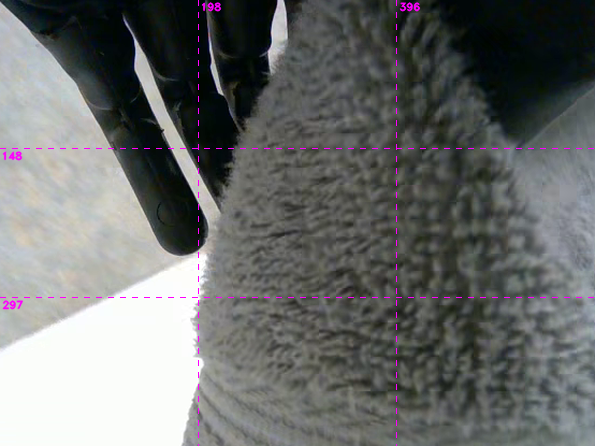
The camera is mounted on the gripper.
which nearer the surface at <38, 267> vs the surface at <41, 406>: the surface at <41, 406>
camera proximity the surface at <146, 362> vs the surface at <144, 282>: the surface at <146, 362>
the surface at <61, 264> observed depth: 66.4 centimeters
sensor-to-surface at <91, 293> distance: 69.2 centimeters
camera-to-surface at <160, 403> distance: 39.8 centimeters
